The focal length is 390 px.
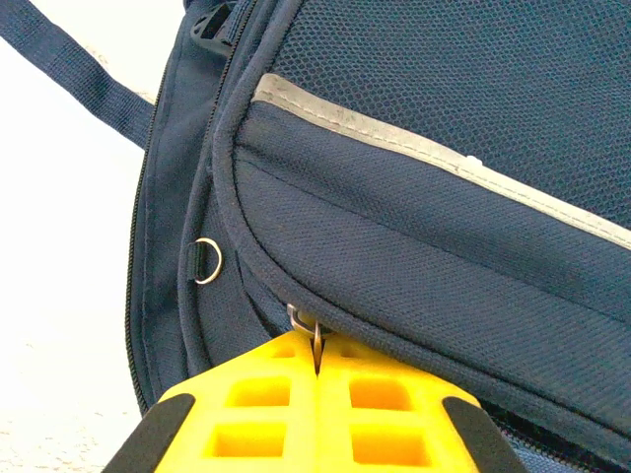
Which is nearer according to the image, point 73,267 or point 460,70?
point 460,70

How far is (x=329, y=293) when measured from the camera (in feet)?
0.264

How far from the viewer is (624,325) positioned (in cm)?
9.0

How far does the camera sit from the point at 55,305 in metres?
0.192

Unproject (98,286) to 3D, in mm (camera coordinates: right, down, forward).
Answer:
(-111, 27, 198)

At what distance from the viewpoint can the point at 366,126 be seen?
0.096 metres

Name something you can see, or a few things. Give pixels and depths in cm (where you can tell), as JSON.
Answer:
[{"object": "backpack", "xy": [444, 266], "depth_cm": 8.8}, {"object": "small metal D-ring", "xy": [207, 261]}, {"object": "dark strap", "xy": [69, 69], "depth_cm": 20.7}]

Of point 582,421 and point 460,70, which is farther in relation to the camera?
point 460,70

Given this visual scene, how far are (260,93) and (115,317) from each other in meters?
0.155

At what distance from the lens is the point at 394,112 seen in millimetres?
98

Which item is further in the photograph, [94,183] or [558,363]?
[94,183]

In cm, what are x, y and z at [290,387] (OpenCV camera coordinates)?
(-0.4, 2.7, 6.8)

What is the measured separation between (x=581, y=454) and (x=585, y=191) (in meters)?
0.063

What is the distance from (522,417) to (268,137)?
0.271ft

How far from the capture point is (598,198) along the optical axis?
0.099m

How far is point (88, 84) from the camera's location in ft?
0.682

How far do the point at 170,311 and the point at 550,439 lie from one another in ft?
0.444

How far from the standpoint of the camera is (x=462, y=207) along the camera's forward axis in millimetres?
91
